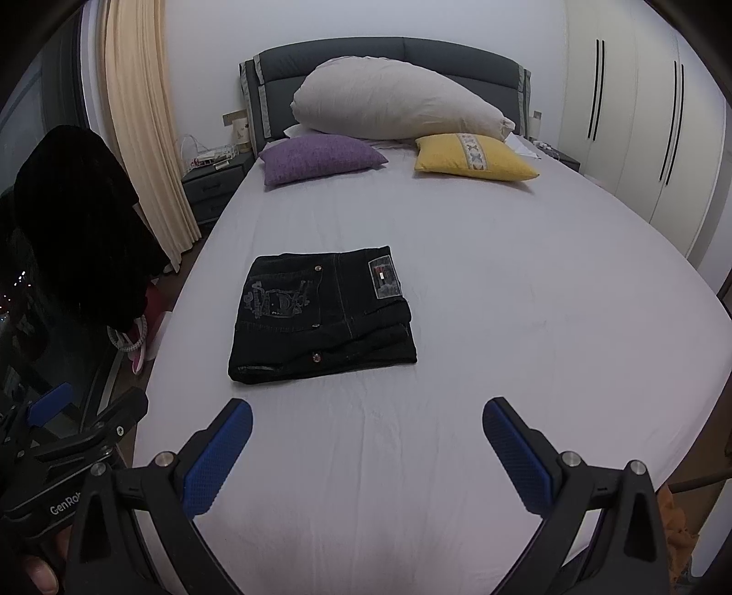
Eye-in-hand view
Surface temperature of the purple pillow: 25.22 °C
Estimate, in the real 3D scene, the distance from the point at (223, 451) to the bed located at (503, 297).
48.4 centimeters

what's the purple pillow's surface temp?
25.22 °C

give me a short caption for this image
Gripper facing folded dark clothing indoors

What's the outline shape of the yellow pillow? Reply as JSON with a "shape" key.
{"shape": "rectangular"}

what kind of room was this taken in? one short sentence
It was taken in a bedroom with curtains and tall white wardrobes.

